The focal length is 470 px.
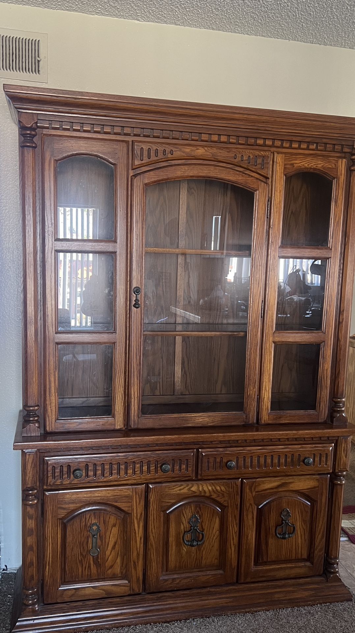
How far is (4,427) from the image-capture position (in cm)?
218

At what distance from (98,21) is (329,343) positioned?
1.74m

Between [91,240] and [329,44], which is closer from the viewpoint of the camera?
[91,240]

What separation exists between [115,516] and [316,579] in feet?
3.15

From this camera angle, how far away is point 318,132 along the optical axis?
6.21 ft

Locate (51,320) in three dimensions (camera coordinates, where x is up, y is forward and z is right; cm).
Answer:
(-2, 177, -47)

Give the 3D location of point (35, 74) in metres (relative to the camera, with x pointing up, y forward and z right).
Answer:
(1.06, 2.05, -0.62)

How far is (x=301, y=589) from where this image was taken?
2041 millimetres

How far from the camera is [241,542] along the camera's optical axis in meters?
1.98

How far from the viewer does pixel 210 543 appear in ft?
6.42

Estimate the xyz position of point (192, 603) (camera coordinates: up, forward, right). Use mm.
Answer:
(-1169, 1919, 61)

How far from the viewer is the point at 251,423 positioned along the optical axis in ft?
6.56

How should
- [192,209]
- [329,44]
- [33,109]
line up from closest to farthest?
[33,109] < [192,209] < [329,44]

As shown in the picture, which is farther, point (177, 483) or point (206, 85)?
point (206, 85)

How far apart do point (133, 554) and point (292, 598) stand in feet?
2.40

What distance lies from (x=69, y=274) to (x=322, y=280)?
1.06 meters

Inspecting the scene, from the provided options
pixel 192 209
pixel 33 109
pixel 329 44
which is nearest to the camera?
pixel 33 109

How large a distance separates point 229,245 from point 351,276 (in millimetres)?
546

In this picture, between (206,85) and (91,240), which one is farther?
(206,85)

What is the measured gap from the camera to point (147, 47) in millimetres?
2148

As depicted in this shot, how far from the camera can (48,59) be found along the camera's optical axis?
2.06 m

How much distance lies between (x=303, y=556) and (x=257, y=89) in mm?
2179

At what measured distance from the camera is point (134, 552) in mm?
1879
